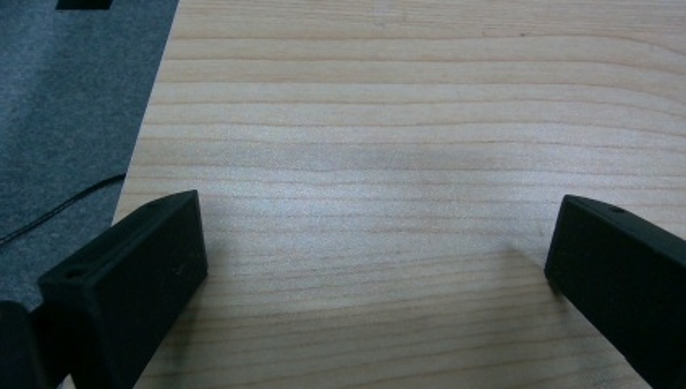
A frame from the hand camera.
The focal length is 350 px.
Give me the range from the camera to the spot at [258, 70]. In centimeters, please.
I'd estimate 13.1 centimeters.
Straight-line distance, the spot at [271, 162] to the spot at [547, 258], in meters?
Roughly 0.088 meters.
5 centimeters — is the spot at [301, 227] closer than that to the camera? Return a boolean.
false
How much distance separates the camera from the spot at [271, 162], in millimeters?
Close to 115 millimeters.
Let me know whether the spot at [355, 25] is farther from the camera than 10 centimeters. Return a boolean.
true
